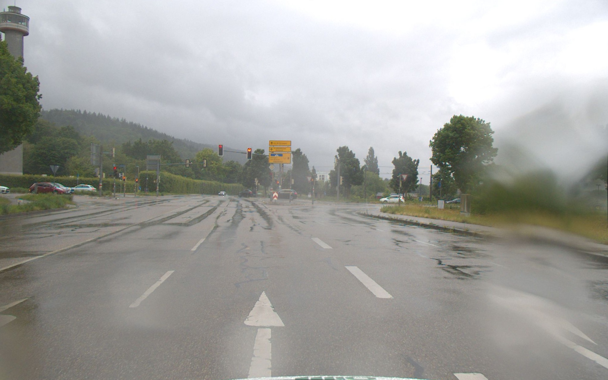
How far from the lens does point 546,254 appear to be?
13476 mm

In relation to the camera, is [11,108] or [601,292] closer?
[601,292]

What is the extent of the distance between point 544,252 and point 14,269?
1379cm

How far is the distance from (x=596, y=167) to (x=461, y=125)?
1622 cm

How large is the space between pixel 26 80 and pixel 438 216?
26059 millimetres

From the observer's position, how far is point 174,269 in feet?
32.0

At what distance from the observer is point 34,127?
32.5 metres

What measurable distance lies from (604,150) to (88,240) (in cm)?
5469

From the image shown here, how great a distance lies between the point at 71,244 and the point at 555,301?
1192cm

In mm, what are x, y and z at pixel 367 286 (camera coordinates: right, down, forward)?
(941, 1511, 8181)

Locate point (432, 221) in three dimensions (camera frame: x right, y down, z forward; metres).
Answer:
(5.96, 1.59, 24.68)

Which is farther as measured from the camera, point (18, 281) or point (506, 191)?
point (506, 191)

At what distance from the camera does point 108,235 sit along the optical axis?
16641 millimetres

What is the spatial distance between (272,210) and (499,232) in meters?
36.0

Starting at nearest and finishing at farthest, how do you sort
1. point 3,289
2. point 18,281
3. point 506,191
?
point 3,289
point 18,281
point 506,191

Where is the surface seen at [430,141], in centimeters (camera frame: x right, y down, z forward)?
(1308, -464, 5497)

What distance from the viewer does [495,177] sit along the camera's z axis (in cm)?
4612

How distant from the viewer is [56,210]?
3000 cm

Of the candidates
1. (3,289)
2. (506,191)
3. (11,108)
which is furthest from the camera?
(506,191)

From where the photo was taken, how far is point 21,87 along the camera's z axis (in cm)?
3015

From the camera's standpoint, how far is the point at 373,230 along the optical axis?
20650mm

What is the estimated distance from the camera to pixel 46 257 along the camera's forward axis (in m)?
11.3

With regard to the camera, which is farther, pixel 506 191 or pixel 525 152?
pixel 525 152
